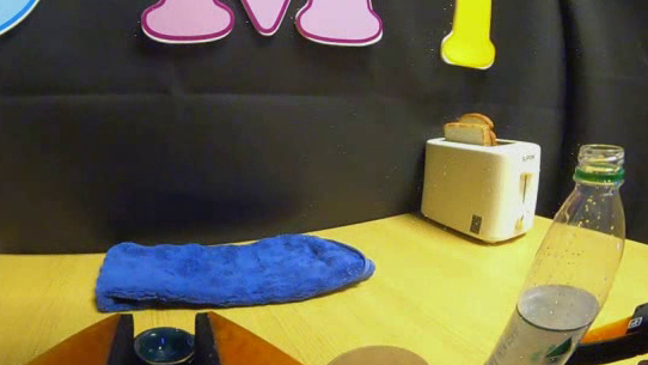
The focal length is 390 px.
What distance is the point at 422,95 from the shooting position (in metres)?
0.637

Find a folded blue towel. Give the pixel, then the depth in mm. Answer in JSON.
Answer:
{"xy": [232, 272], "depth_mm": 481}

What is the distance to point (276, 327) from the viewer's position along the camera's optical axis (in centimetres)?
38.5

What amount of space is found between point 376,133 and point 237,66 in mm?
261

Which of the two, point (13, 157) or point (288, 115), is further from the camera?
point (288, 115)

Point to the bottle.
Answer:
(544, 315)

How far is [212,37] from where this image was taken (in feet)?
1.396

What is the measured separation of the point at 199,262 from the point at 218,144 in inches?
7.22

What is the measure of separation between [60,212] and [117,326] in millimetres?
426

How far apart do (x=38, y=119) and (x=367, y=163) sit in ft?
1.620

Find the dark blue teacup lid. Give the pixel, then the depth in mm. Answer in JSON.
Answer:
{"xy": [164, 351], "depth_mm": 117}

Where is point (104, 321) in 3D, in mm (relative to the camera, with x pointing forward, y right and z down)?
(121, -76, 63)

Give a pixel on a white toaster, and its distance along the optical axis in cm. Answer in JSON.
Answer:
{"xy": [481, 186], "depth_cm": 58.6}

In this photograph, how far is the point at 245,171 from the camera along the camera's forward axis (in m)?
0.536

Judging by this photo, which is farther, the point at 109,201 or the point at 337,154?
the point at 337,154

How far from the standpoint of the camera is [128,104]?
16.26 inches

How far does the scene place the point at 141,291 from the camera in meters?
0.387

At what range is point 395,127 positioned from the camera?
25.00 inches

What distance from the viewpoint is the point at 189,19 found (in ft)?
1.322

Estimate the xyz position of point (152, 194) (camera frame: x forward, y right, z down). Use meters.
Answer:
(0.487, -0.230, 0.021)

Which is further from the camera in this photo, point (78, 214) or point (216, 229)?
point (216, 229)
